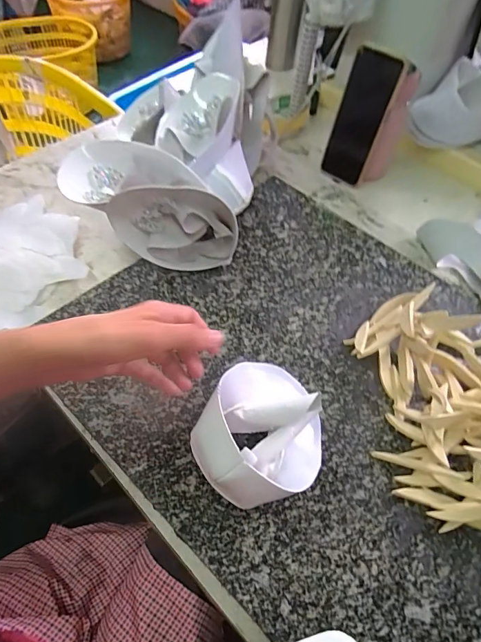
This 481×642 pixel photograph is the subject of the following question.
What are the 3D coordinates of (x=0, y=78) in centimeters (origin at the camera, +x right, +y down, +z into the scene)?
(-54.6, -51.2, 98.4)

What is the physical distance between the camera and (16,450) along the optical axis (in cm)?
105.9

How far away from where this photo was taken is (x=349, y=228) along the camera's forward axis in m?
0.603

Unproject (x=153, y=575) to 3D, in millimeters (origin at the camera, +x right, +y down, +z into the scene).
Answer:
(-96, 281, 371)

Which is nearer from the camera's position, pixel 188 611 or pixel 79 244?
pixel 188 611

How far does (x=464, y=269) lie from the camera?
57.5 cm

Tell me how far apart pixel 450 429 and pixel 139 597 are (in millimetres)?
363

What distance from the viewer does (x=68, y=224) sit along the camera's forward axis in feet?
1.896

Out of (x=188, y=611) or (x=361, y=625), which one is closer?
(x=361, y=625)

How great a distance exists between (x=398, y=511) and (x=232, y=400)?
184mm

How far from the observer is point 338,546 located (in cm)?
32.2

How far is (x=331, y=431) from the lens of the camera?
0.398 meters

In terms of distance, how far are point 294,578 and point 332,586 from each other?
32 mm

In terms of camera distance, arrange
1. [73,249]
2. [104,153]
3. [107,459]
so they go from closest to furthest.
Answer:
[107,459] → [104,153] → [73,249]

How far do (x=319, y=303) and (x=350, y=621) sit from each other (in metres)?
0.344

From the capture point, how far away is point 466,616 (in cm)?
29.5

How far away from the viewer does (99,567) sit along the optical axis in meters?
0.426

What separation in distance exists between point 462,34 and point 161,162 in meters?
0.637

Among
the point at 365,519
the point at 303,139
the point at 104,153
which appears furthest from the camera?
the point at 303,139

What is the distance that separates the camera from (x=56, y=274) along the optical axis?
51.8 centimetres

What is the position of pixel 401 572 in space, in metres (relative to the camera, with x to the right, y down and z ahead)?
(0.139, 0.219, 0.312)

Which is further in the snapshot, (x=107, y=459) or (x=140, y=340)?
(x=107, y=459)

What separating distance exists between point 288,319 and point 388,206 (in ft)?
1.101
